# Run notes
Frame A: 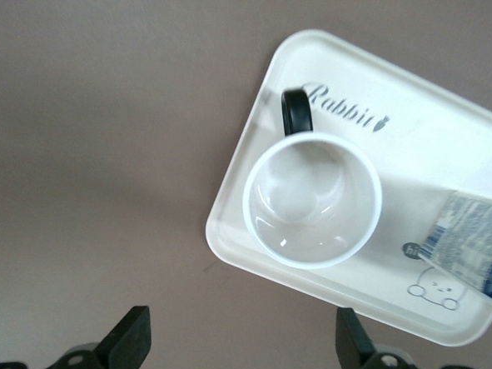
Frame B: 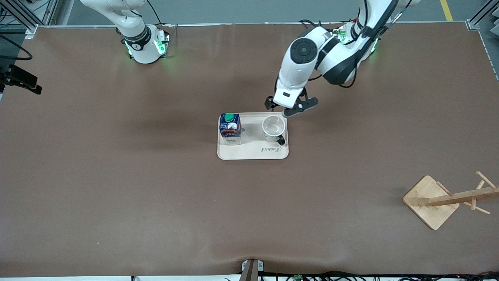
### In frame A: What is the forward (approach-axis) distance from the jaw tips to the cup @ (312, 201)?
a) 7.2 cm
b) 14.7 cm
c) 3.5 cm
b) 14.7 cm

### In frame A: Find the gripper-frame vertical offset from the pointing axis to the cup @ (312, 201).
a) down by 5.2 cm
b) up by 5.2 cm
b) up by 5.2 cm

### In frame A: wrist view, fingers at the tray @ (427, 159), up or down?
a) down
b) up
b) up

